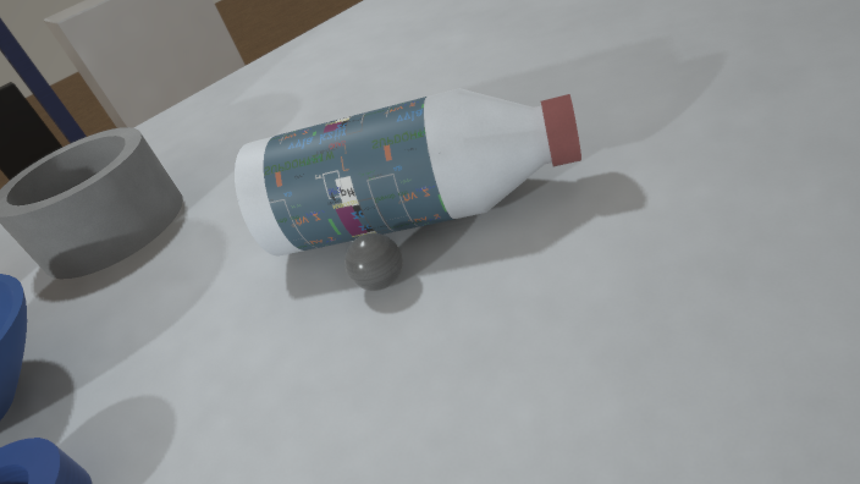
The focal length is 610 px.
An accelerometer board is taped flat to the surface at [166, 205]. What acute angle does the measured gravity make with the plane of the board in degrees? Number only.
0

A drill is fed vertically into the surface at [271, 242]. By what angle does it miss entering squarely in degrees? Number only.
73

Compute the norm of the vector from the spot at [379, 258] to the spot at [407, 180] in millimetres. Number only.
37

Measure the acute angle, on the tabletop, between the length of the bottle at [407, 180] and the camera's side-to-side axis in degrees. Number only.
4

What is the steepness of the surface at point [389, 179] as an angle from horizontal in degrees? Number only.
68

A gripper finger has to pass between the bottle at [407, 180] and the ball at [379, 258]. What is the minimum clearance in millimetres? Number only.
8

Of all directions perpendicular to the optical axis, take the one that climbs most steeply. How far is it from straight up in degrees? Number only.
35

